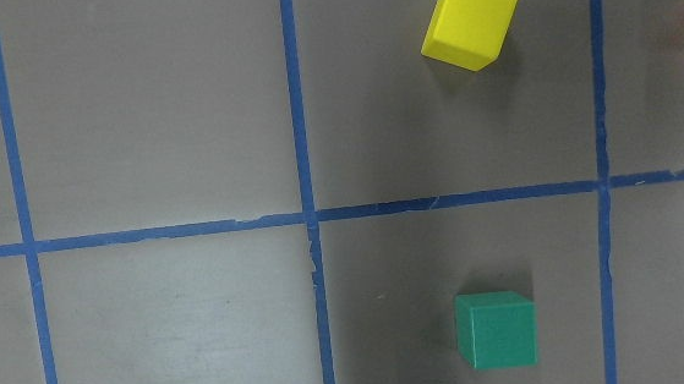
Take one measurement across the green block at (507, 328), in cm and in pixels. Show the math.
Physical size ~ 6.1 cm
Edges: (456, 332), (536, 327)
Size in pixels = sqrt((536 - 456)**2 + (332 - 327)**2) = 80 px
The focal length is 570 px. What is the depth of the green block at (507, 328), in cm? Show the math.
Distance from the camera = focal length * physical size / size in pixels = 570 * 6.1 / 80 = 43.5 cm
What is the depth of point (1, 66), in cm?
45.8
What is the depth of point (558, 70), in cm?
45.2
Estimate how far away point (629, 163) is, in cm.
46.0
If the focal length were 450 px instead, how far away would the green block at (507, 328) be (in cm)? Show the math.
Distance from the camera = focal length * physical size / size in pixels = 450 * 6.1 / 80 = 34.3 cm
